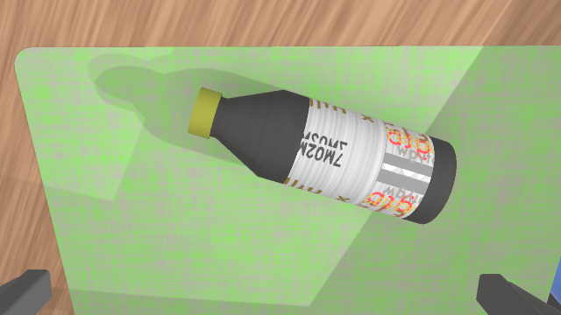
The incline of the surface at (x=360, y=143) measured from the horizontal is 38 degrees.
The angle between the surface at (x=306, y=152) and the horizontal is 10 degrees.
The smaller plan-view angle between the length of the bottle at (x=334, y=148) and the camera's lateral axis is 18 degrees.
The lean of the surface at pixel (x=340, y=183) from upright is 74 degrees.
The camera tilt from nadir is 23 degrees.
